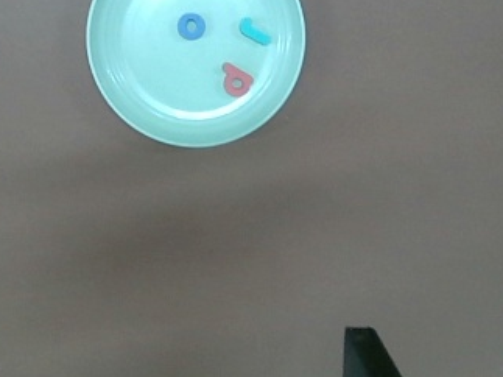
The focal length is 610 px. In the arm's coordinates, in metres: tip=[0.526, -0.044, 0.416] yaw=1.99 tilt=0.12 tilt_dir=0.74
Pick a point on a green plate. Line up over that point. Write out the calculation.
Green plate: at (151, 83)
Spot straight below the gripper: (176, 88)
Offset right in the image ~ -0.024 m
Offset up in the image ~ 0.006 m
Image right, in the arm's axes = (cos(yaw), sin(yaw)) = (cos(1.99), sin(1.99)) = (-0.407, 0.913)
Image up, in the arm's axes = (-sin(yaw), cos(yaw)) = (-0.913, -0.407)
Move = offset right * image right + offset up * image up = -0.024 * (-0.407, 0.913) + 0.006 * (-0.913, -0.407) = (0.004, -0.024) m
New position = tip + move = (0.526, -0.044) + (0.004, -0.024) = (0.530, -0.068) m
Distance to move = sqrt(0.004**2 + (-0.024)**2) = 0.024 m
Already lined up (within 0.02 m)? 0.024 >= 0.02, so no
